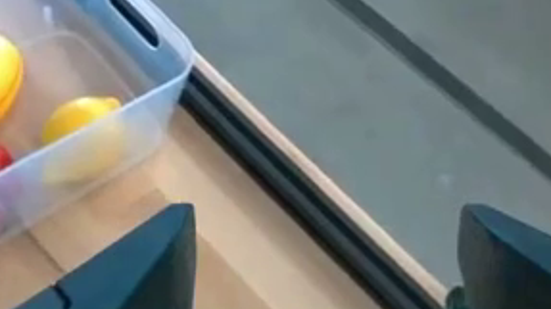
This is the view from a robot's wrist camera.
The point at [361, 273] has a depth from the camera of 38.6 cm.
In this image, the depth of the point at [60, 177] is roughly 33.5 cm.
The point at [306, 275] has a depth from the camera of 38.6 cm.
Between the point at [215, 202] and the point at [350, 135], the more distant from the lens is the point at [350, 135].
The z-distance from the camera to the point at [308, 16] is 166.9 cm.
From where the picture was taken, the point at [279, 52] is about 156.7 cm away.
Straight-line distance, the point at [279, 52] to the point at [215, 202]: 120.3 cm.
